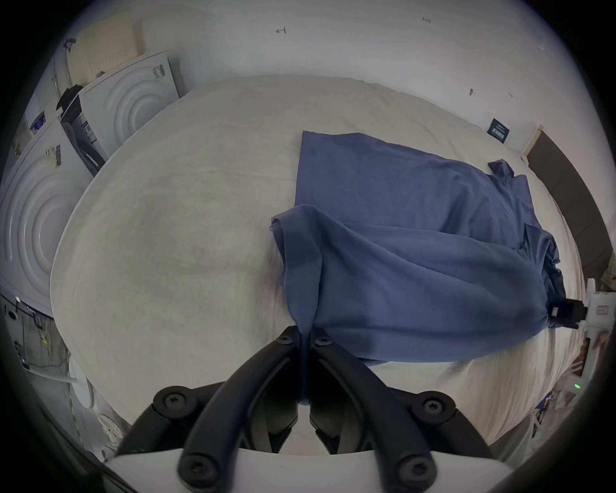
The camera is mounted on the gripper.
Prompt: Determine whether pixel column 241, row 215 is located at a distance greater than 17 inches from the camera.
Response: no

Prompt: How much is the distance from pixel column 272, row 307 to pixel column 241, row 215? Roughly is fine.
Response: around 4 inches

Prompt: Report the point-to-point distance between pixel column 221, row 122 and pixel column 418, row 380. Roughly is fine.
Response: around 20 inches

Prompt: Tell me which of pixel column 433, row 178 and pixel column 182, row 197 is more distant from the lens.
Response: pixel column 433, row 178

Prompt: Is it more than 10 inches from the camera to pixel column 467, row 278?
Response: no

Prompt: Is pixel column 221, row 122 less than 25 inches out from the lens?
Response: yes

